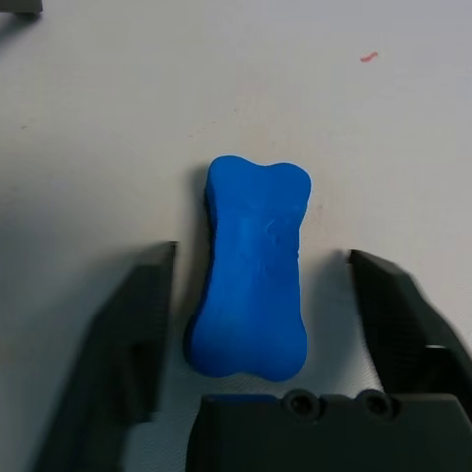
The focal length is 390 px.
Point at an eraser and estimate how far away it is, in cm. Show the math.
Position in the image: (253, 271)
Opposite edges: (243, 373), (257, 164)
Size in the image = sqrt((257 - 243)^2 + (373 - 164)^2) = 209 px
Physical size ≈ 7.0 cm
Depth = focal length * physical size / size in the image = 390 * 7.0 / 209 = 13.1 cm
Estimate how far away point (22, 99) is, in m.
0.14
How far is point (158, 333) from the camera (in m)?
0.09
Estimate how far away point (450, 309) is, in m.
0.15
